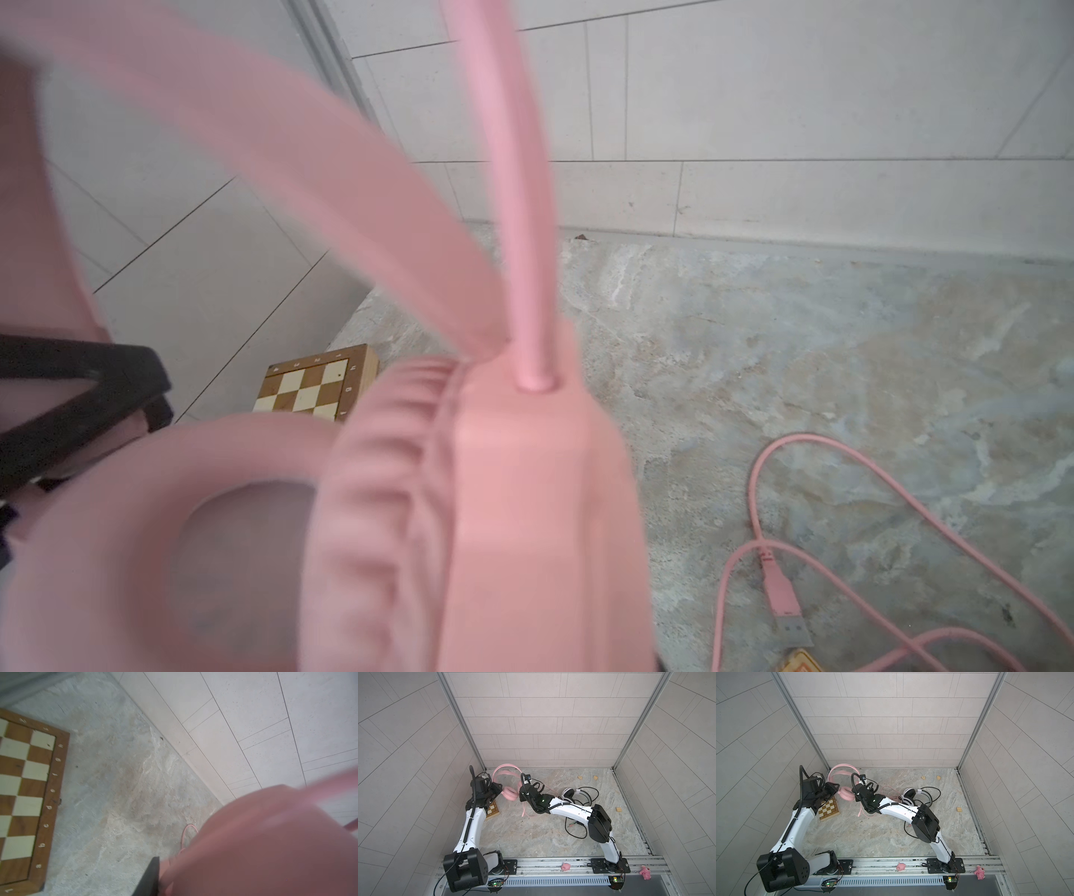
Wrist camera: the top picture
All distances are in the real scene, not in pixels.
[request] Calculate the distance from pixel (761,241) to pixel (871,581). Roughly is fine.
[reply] The distance from pixel (761,241) to pixel (871,581) is 31 cm.
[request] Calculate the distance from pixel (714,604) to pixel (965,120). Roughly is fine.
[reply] The distance from pixel (714,604) to pixel (965,120) is 40 cm.
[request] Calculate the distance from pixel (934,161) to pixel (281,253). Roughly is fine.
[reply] The distance from pixel (934,161) to pixel (281,253) is 66 cm.
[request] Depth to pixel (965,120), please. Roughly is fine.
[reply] Judging by eye, pixel (965,120) is 30 cm from the camera.
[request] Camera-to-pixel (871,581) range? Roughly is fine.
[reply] From the viewpoint of this photo, pixel (871,581) is 23 cm away.
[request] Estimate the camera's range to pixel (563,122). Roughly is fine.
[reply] The distance from the camera to pixel (563,122) comes out to 42 cm.
